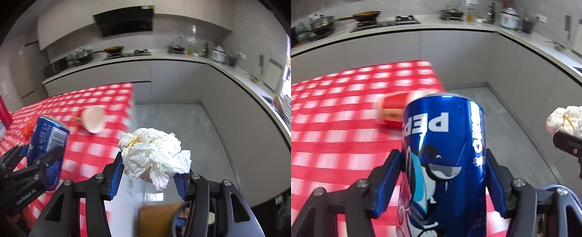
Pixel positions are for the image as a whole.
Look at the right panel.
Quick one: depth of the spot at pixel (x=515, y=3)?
162.9 centimeters
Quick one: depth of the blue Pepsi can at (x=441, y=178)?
7.9 centimeters
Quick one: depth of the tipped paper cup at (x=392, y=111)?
24.0 centimeters
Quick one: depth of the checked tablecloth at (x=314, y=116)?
28.5 centimeters
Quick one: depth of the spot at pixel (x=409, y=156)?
9.1 centimeters
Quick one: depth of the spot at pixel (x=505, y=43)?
140.3 centimeters
